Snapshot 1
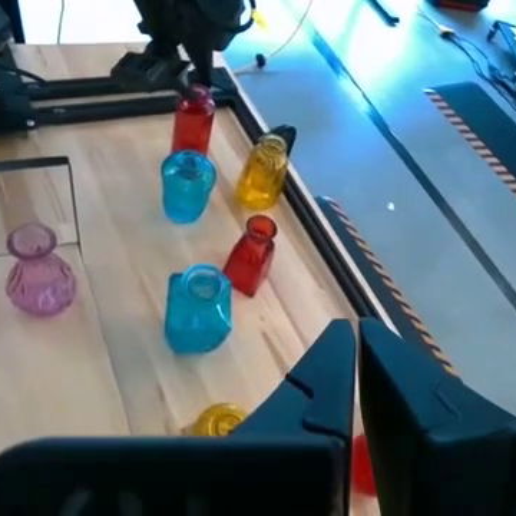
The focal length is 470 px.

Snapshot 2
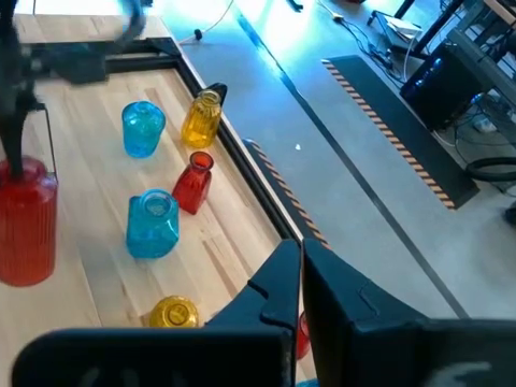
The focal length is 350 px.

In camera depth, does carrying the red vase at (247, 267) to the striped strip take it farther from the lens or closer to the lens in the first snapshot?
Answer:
farther
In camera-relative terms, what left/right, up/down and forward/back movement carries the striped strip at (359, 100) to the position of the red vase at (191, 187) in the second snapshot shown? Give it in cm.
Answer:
left 82.0 / down 69.8 / back 208.3
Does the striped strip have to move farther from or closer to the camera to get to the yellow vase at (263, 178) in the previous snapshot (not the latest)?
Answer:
closer
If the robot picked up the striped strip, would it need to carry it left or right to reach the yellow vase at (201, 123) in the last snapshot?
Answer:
left
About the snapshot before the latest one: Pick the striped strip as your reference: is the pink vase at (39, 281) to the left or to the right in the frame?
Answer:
left
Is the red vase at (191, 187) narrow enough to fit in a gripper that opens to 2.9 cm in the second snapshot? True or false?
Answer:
false
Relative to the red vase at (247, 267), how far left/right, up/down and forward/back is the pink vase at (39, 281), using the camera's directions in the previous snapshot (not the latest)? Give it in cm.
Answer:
left 16.9 / down 1.0 / back 15.5
